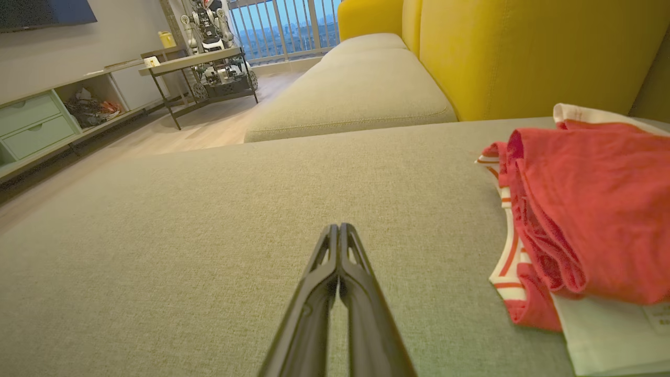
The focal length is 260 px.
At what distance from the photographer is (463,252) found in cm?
20.1

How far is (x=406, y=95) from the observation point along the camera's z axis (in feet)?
2.22

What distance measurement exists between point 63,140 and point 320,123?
7.011 feet

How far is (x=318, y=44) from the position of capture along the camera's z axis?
366.9cm

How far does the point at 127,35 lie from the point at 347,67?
110.47 inches

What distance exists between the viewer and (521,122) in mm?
393

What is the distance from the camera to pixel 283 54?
3792 mm

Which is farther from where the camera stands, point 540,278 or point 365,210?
point 365,210

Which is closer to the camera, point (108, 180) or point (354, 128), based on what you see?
point (108, 180)

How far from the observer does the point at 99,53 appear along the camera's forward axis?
222.8 cm

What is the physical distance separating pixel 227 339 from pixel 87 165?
233.6cm

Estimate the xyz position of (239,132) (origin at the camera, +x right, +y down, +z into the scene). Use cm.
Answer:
(-66.5, -53.4, 179.1)

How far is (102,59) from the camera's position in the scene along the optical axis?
7.410 feet

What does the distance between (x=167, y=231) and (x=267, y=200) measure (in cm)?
11.3

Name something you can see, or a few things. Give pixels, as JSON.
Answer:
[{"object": "bright railed window", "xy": [282, 23]}]

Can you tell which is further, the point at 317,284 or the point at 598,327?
the point at 598,327

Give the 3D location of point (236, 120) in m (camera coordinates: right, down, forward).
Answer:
(-0.783, -0.709, 2.039)

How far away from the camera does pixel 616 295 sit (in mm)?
125
